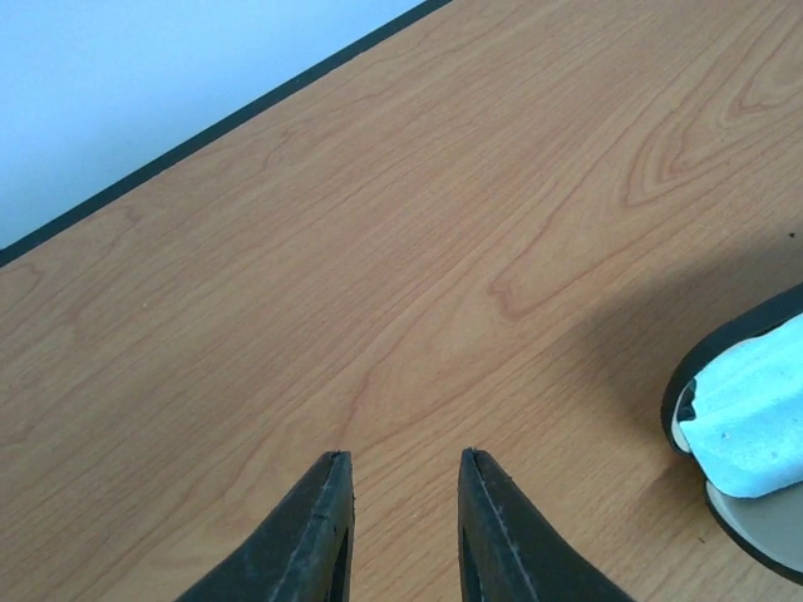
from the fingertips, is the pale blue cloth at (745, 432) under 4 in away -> no
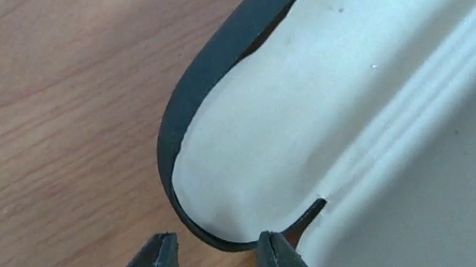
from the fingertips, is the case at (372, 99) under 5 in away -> yes
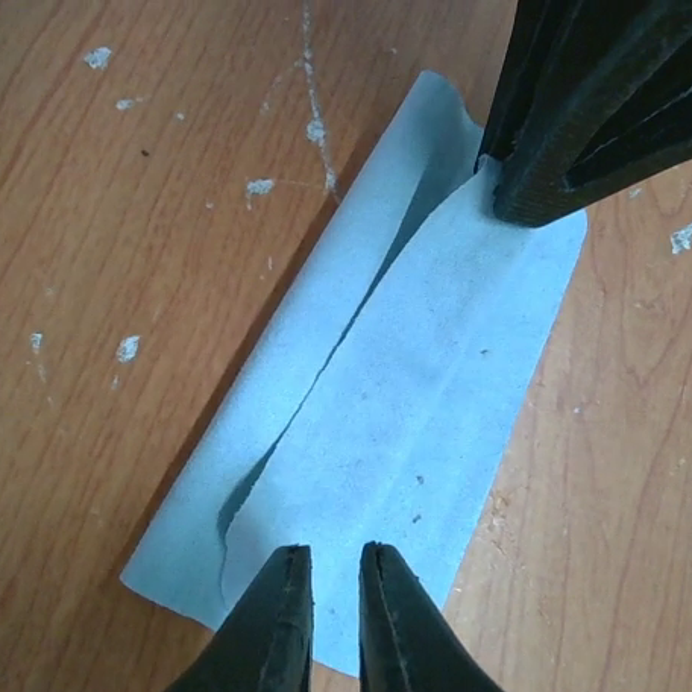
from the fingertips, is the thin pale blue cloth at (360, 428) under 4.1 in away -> yes
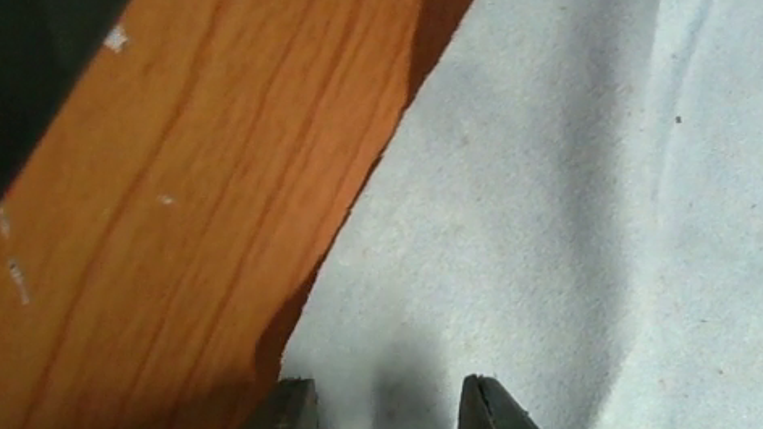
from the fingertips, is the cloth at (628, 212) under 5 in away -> yes
